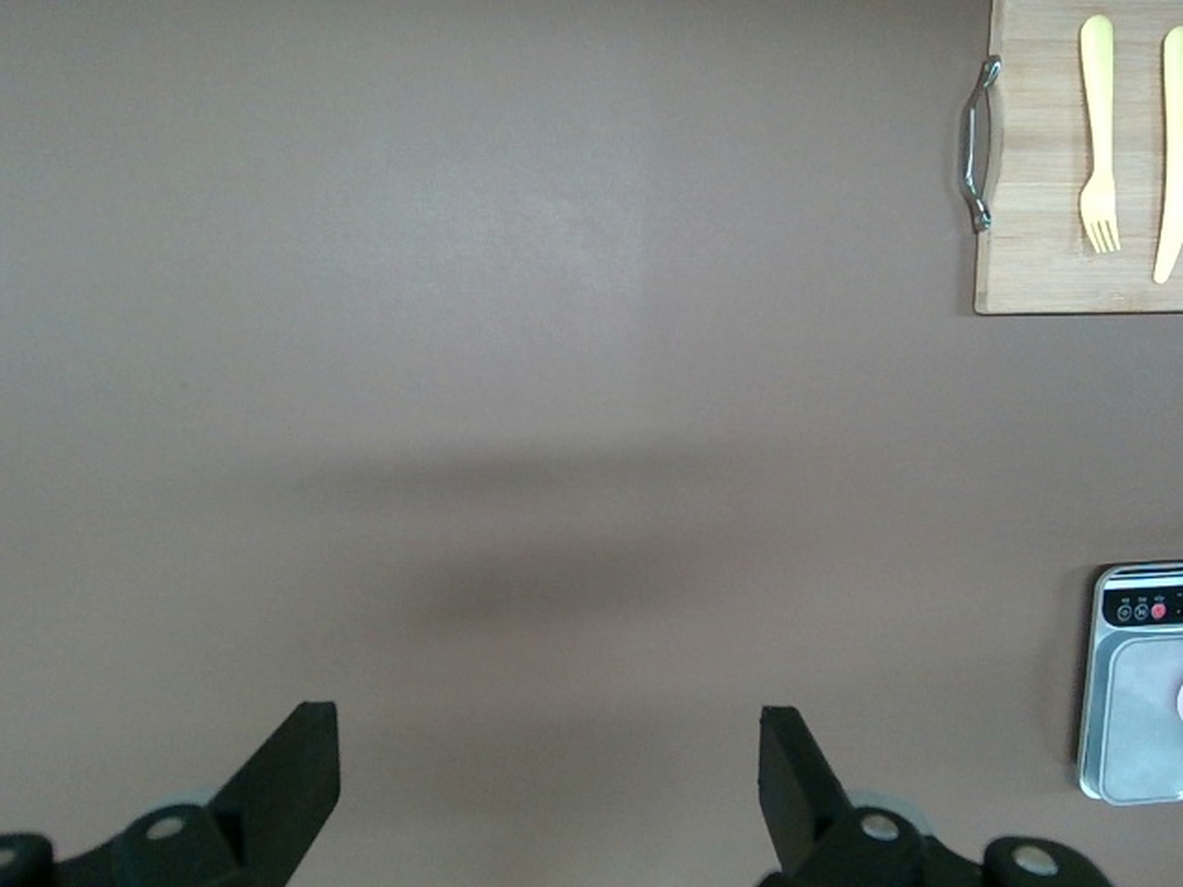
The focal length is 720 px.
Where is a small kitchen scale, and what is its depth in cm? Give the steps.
Position in the image: (1132, 719)
Edge pixels: (1131, 566), (1131, 802)
Apparent size = 802 - 566 = 236 px
True size ≈ 19.7 cm
Depth = focal length * true size / apparent size = 720 * 19.7 / 236 = 60.1 cm
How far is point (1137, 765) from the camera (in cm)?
57.5
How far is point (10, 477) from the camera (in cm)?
48.1
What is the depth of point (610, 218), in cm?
49.2
